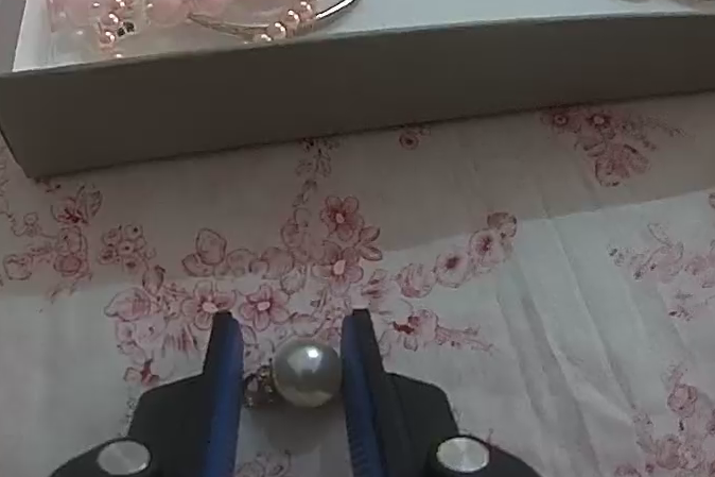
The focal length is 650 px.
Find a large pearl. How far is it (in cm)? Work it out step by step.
Pixel: (303, 367)
Edges: (306, 340), (306, 407)
Size in pixels = 407 − 340 = 67 px
Actual size ≈ 1.3 cm
Distance from the camera = focal length × actual size / size in pixels = 650 × 1.3 / 67 = 12.6 cm
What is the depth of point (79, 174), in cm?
16.1
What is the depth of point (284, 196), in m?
0.157
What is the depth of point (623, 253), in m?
0.144
